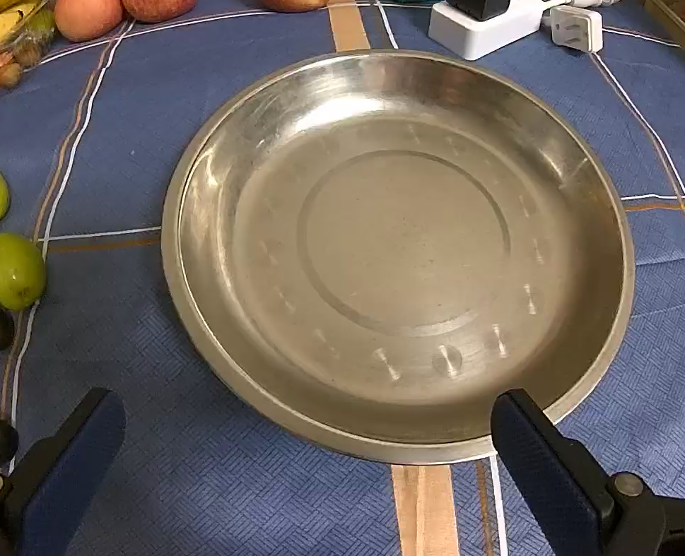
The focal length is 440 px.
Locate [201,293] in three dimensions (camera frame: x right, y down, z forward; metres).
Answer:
(-0.060, 0.007, 0.180)

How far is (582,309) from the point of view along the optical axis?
0.626 feet

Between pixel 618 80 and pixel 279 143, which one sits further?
pixel 618 80

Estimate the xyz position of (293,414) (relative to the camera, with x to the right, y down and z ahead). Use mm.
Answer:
(-17, 49, 150)

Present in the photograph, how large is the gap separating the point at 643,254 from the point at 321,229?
0.639ft

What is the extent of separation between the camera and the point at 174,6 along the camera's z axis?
31.3 cm

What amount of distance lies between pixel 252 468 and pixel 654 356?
213 mm

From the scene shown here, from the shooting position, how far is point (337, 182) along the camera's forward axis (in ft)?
0.781

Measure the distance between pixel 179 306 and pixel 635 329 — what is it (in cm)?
22.9

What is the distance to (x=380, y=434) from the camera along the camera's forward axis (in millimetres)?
151

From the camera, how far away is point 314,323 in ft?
0.657

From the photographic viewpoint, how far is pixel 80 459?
73mm

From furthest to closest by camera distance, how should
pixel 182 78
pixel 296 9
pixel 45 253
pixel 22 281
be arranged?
1. pixel 296 9
2. pixel 182 78
3. pixel 45 253
4. pixel 22 281

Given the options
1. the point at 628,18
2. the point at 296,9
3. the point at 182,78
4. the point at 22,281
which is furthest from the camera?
the point at 628,18

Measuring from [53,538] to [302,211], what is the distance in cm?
19.5

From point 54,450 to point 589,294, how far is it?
0.221 meters

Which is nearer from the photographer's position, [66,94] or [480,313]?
[480,313]

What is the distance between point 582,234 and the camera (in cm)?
21.0

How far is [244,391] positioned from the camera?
0.505 feet

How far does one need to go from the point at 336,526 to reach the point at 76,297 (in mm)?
175

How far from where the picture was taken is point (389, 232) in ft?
0.735

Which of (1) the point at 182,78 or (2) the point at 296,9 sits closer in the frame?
(1) the point at 182,78

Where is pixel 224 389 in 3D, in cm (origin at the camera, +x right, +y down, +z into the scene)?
(-5.2, 5.0, 18.5)
